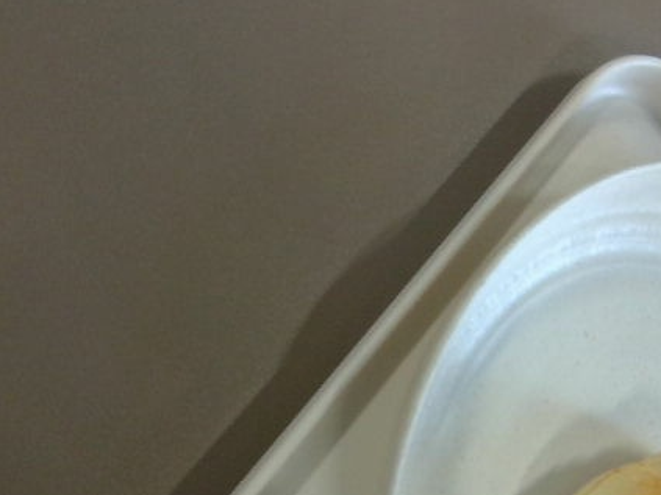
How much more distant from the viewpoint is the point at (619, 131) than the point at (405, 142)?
32 mm
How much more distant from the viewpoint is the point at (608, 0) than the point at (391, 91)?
35 mm
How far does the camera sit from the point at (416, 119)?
189 mm
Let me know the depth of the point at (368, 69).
184 mm
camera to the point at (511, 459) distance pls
194 mm
